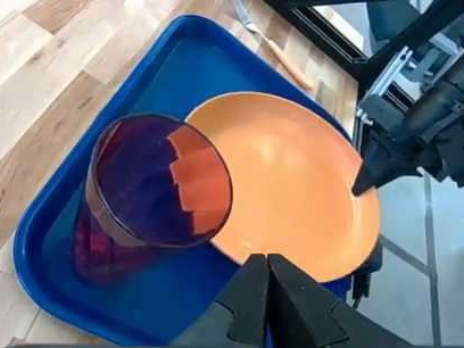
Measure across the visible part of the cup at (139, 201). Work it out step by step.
Actual span ≈ 8.5 cm
Opposite edges: (84, 187), (224, 223)
Span in the image = √((224 − 84)² + (223 − 187)²) = 145 px
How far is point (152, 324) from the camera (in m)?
0.35
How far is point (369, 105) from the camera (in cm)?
38.9
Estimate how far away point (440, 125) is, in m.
0.39
